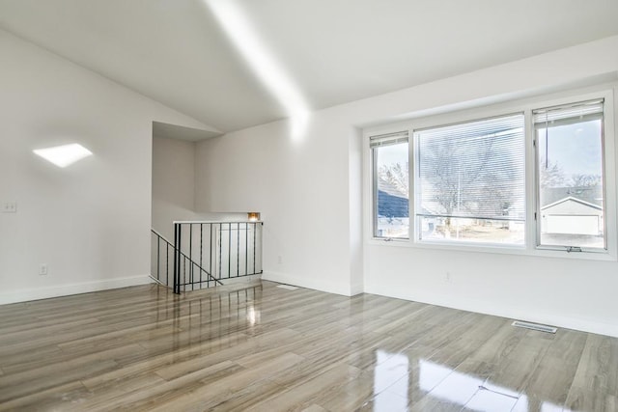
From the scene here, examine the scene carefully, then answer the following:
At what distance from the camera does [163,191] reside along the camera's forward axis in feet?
23.0

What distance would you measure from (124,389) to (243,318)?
1.58m

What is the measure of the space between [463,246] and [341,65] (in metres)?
2.43

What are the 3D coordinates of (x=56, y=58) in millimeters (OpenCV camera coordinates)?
(-3297, -1929, 4707)

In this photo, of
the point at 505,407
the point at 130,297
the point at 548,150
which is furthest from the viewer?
the point at 130,297

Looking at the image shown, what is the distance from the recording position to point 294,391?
220 centimetres

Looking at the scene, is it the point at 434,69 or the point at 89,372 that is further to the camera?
the point at 434,69

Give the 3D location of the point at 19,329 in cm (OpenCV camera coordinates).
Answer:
(-268, 115, 335)

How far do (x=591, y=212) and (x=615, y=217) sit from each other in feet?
0.65

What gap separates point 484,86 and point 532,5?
96 centimetres

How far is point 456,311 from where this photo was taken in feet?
13.1

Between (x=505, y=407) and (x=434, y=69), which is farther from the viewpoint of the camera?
(x=434, y=69)

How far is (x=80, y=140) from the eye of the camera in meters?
4.89

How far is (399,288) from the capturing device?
180 inches

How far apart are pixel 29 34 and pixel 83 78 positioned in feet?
2.41

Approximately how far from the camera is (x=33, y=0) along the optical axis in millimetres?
3732

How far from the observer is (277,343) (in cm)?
302

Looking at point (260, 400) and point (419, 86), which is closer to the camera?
point (260, 400)

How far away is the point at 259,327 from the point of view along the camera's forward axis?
3432 mm

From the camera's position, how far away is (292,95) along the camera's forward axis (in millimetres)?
4758

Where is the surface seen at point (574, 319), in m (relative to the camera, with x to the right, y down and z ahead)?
(2.46, 1.06, 3.35)

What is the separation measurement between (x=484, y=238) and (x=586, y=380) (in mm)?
1848

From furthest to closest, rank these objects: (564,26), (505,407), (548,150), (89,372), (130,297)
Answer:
(130,297) → (548,150) → (564,26) → (89,372) → (505,407)
